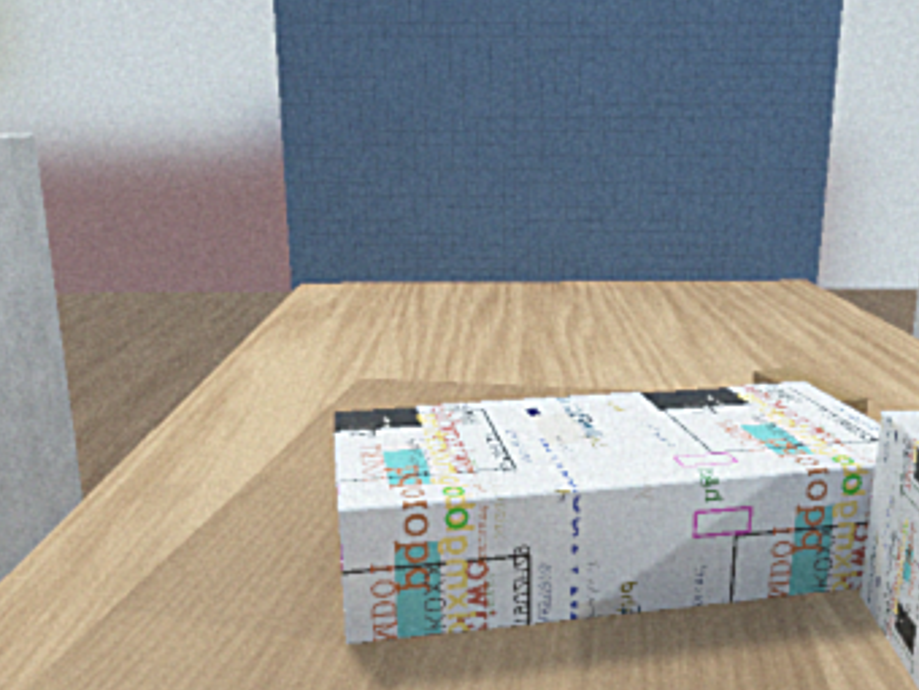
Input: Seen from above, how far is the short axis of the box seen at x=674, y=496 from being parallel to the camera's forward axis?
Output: 9 deg.
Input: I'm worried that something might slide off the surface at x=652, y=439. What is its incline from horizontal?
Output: 0 deg.
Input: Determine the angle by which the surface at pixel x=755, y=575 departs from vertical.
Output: 0 deg.
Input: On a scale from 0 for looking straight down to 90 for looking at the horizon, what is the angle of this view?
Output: 75 deg.
